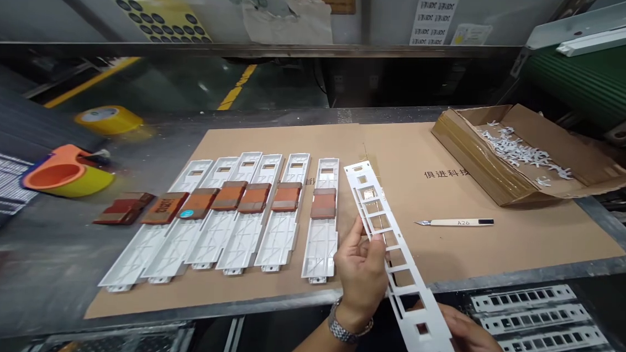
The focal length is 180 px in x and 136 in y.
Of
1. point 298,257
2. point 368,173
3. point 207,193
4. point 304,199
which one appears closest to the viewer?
point 368,173

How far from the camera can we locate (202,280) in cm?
34.3

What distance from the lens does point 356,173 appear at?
270 mm

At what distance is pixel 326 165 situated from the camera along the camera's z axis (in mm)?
445

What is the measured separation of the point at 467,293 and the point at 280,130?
2.807 ft

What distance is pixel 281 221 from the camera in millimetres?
371

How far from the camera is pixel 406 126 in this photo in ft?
1.61

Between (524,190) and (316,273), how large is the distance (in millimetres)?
420

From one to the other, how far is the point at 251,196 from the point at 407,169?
356 mm

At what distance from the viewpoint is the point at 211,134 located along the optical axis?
624 millimetres

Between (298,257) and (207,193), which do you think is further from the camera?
(207,193)

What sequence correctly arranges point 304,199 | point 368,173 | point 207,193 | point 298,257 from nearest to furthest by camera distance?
point 368,173
point 298,257
point 304,199
point 207,193

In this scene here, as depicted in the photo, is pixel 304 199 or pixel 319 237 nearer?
pixel 319 237

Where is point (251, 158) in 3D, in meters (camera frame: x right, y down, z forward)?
(-0.145, -0.058, 0.517)

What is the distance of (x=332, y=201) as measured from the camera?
353 millimetres

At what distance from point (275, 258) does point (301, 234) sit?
62mm

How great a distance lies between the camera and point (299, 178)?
0.44 metres

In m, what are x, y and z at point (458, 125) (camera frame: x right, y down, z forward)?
(0.348, -0.170, 0.356)

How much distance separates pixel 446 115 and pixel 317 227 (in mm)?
482

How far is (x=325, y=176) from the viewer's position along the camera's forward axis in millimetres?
422

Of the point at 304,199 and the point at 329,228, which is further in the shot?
the point at 304,199

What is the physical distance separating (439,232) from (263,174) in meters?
0.42

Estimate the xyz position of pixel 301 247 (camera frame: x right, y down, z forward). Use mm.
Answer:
(-19, 171, 330)
